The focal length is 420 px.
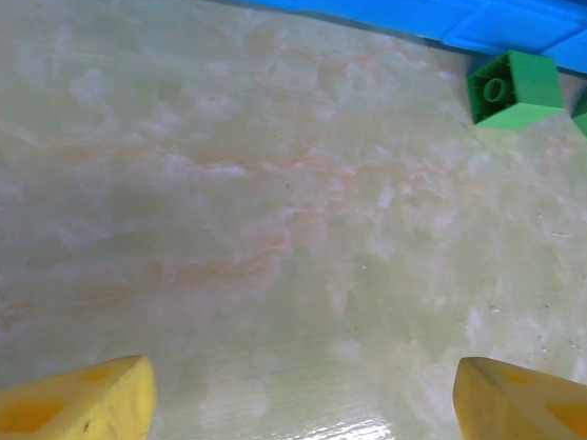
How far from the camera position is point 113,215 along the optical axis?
16.1 centimetres

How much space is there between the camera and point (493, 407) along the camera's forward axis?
0.075 metres

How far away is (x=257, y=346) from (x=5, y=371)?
0.089 meters

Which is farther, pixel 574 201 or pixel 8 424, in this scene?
pixel 574 201

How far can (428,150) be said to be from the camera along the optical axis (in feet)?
0.755

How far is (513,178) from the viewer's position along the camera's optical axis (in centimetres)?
25.4

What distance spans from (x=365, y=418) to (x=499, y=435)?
4.92 inches

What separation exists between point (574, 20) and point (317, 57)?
5.39 inches

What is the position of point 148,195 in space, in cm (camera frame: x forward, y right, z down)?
(16.7, -5.8, -1.0)

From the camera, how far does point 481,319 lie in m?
0.224

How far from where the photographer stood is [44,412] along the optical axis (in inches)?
2.79

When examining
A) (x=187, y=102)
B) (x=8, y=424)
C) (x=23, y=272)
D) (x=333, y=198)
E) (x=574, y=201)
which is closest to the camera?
(x=8, y=424)

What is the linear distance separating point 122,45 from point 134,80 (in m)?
0.016

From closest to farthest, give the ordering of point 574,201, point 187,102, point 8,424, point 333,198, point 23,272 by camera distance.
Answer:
1. point 8,424
2. point 23,272
3. point 187,102
4. point 333,198
5. point 574,201

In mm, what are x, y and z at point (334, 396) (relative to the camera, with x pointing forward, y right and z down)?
(183, 18, 79)

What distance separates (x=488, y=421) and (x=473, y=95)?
21.8 cm

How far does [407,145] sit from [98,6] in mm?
160

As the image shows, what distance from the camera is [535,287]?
0.805 ft

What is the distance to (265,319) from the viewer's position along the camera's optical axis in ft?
0.581

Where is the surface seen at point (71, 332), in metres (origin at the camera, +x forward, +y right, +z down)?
(0.148, -0.080, 0.040)

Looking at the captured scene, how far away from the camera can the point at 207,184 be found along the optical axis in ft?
0.582

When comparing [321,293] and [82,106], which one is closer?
[82,106]

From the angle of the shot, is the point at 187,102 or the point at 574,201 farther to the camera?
the point at 574,201
